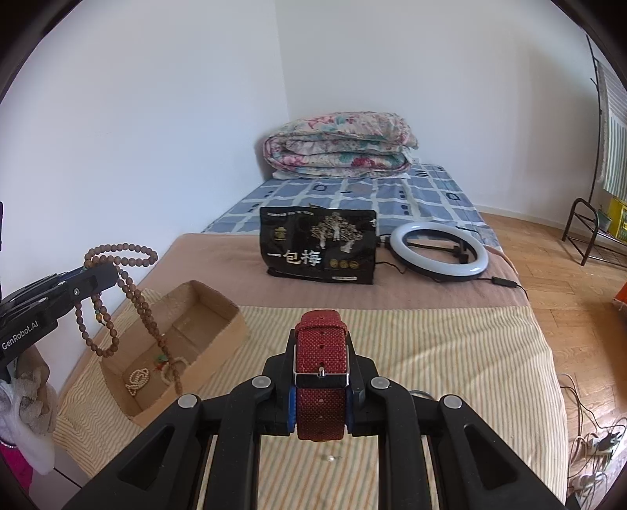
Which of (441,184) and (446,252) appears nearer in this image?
(446,252)

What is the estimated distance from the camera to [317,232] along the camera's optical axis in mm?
457

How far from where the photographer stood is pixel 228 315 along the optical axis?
40.9 cm

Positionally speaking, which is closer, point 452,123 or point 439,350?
point 439,350

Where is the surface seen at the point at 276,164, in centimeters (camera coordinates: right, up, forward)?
(-20.1, 53.9, 111.7)

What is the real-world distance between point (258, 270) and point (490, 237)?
66.8cm

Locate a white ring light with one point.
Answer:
(439, 251)

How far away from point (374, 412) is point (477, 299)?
447mm

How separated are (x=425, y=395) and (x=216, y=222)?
854mm

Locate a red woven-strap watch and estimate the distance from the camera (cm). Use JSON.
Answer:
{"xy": [320, 349], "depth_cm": 8.7}

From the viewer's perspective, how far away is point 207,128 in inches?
28.85

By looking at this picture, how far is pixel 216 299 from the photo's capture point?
1.344 feet

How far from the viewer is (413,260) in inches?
18.53

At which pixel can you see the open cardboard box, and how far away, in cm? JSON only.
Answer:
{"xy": [220, 314], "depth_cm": 42.9}

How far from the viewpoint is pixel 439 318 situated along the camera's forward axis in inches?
14.82

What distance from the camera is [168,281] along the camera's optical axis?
0.541m

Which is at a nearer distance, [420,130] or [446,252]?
[446,252]

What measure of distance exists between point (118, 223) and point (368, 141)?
3.384ft

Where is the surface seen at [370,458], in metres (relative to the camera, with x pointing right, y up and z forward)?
(0.065, -0.225, 0.222)

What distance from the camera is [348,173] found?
109.7 centimetres
